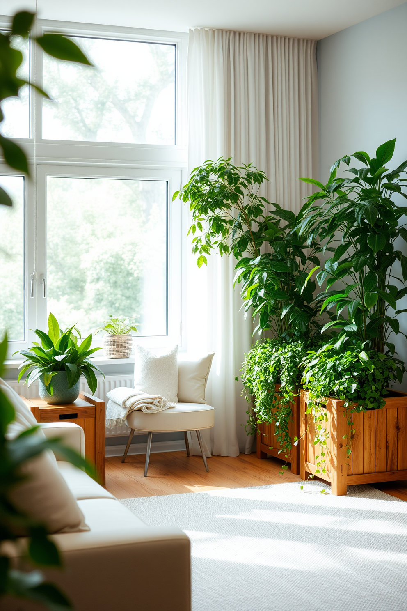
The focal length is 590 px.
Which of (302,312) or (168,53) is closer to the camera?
(302,312)

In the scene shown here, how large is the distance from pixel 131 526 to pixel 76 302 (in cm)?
292

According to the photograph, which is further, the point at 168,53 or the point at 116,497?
the point at 168,53

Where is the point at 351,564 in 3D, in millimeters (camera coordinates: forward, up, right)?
(2514, -1097, 626)

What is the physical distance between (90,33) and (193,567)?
12.3 ft

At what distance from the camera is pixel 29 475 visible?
1.23 ft

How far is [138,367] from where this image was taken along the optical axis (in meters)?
4.13

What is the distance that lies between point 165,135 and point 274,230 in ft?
3.99

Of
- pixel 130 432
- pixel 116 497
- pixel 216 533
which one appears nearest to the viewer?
pixel 216 533

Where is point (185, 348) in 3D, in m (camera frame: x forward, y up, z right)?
(4.69, -0.34, -0.14)

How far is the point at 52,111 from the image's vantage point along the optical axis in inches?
171

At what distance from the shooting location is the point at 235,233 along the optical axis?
4.33 meters

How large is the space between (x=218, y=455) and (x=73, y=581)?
125 inches

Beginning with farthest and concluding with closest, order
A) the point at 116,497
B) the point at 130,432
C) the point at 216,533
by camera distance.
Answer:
the point at 130,432, the point at 116,497, the point at 216,533

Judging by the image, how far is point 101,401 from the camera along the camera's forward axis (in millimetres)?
3613

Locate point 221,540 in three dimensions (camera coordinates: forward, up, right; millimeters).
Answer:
(2793, -1107, 84)

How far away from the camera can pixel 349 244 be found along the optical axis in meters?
3.52

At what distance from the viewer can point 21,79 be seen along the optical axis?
1.38 ft

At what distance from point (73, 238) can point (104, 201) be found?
37 centimetres

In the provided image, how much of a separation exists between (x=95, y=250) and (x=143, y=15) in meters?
1.69

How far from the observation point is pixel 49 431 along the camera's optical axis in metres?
2.69

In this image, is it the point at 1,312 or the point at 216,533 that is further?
the point at 1,312

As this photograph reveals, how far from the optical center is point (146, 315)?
464 centimetres
